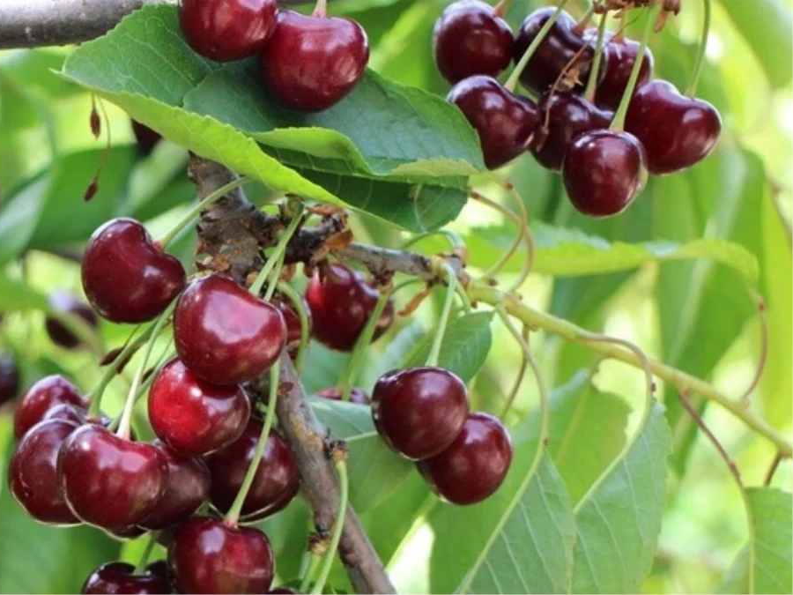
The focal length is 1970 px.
Q: How far away from the viewer does the cherry stem near <259, 447> sit?
A: 16.5 inches
Q: How far away from the viewer does the cherry near <226, 331> sit?
A: 15.8 inches
Q: Tell me how long the cherry stem near <259, 447> is, end to end.
A: 1.4 inches
Q: To pick up the cherry near <226, 331>, how wide is it across?
A: 0.9 inches
